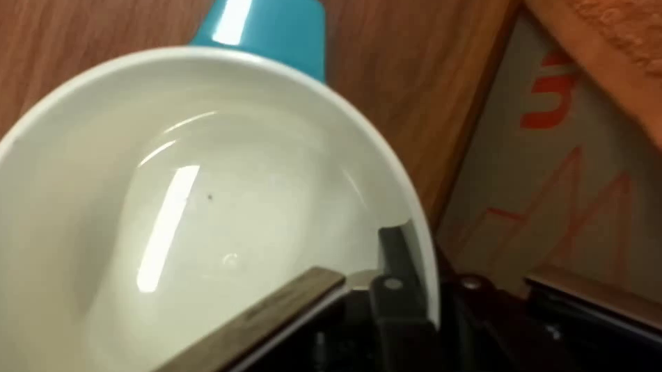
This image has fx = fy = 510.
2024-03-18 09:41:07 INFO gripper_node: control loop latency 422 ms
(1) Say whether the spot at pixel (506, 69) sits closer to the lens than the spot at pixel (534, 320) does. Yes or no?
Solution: No
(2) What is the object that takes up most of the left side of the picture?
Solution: It is a white, round container that looks like a cup or bowl, seen from above.
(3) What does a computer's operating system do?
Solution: It manages the computer's hardware and lets other programs run on it.
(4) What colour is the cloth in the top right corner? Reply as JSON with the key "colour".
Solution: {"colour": "orange"}
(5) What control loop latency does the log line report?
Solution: The log line reports a control loop latency of 422 ms.
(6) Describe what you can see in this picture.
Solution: A gripper is at the rim of a white round container with a blue handle on a brown wood-look surface, with a grey surface bearing red markings and a piece of orange cloth to the right.
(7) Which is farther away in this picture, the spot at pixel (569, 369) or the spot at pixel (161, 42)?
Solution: spot at pixel (161, 42)
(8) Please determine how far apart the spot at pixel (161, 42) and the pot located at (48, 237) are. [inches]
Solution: 3.2
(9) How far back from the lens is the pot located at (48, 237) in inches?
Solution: 6.5
